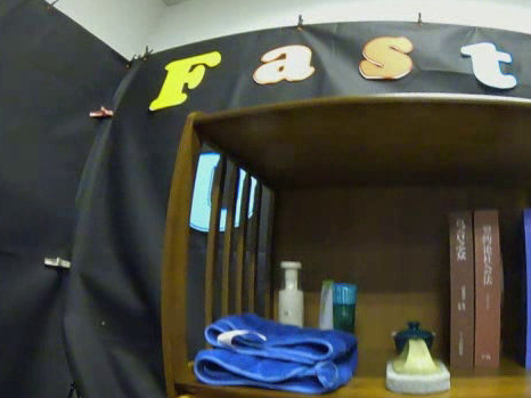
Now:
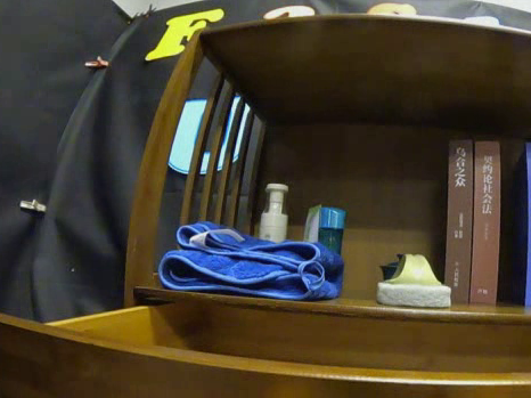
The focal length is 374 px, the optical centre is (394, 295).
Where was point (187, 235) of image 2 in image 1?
[214, 334]
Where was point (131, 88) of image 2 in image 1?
[140, 141]
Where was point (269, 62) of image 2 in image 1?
[269, 141]
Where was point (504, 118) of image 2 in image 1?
[503, 175]
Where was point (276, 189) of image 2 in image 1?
[290, 267]
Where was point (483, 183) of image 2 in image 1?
[483, 254]
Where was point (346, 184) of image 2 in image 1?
[355, 250]
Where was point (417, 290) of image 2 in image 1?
[419, 380]
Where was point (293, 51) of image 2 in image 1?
[291, 132]
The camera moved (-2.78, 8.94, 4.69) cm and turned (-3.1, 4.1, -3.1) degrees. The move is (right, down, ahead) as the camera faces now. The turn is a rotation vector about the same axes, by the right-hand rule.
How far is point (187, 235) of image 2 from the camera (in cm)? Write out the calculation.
Match in image 1: (214, 334)
Lens distortion: too large to triangulate
Depth by eye ≈ 34.9 cm
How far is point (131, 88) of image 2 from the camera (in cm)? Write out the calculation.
Match in image 1: (140, 141)
Lens distortion: too large to triangulate
Depth by eye ≈ 89.1 cm
